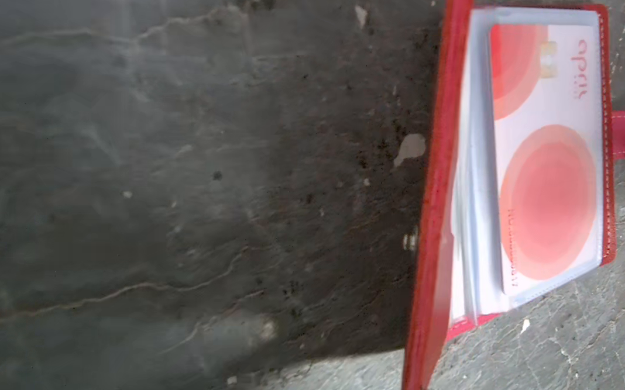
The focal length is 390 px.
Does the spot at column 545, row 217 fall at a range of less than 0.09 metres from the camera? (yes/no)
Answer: No.
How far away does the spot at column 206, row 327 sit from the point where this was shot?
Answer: 10.7 centimetres.
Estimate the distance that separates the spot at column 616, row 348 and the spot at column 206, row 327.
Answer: 20.0 centimetres.
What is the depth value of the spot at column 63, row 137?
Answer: 9.4 centimetres.
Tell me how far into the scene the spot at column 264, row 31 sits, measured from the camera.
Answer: 10.4 centimetres.
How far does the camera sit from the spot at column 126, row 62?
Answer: 9.6 centimetres.
